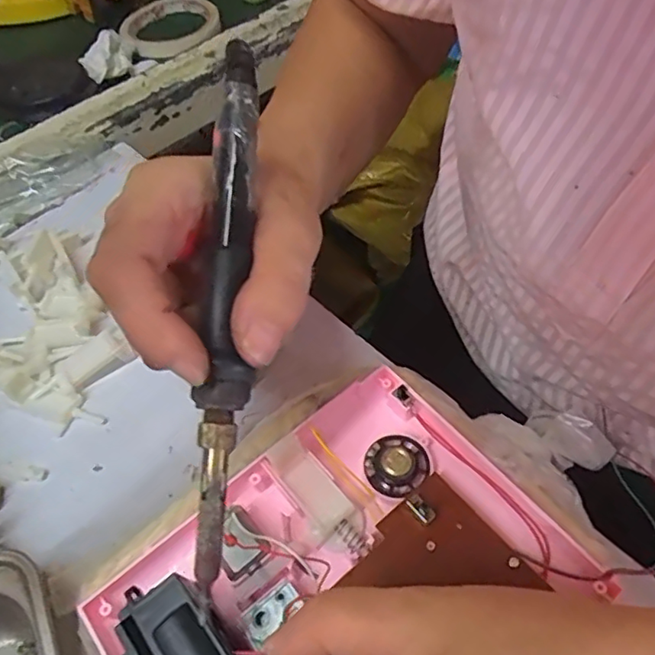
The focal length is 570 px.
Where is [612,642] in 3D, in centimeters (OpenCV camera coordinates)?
(7.3, 8.1, 14.7)

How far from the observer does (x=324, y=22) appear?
1.159ft

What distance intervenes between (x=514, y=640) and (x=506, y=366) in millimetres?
228

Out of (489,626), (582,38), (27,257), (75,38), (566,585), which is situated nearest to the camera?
(489,626)

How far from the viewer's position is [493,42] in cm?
22.2

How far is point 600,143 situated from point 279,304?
14.2 cm

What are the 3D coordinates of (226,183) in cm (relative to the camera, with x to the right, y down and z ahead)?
(-3.5, -5.0, 19.9)

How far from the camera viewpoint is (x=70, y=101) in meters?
0.478

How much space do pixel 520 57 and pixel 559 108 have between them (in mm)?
25

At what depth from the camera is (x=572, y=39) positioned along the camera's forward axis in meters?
0.201

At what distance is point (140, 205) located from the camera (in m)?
0.182

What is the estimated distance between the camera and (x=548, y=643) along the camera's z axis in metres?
0.145

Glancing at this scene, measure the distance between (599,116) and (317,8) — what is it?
0.717 ft

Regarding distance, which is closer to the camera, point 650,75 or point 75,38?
point 650,75

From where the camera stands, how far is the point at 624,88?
208 mm

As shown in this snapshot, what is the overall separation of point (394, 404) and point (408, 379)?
0.016 m

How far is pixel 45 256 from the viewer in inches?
14.85

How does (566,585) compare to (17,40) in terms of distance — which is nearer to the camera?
(566,585)

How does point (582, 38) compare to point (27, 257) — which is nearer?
point (582, 38)

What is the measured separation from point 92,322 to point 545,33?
11.28 inches

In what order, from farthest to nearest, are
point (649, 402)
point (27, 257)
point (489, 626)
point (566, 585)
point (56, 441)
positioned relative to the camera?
point (27, 257)
point (56, 441)
point (649, 402)
point (566, 585)
point (489, 626)

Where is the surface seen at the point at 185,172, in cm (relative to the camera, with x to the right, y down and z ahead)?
(-4.9, -5.4, 19.8)

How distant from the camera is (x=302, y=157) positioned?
261mm
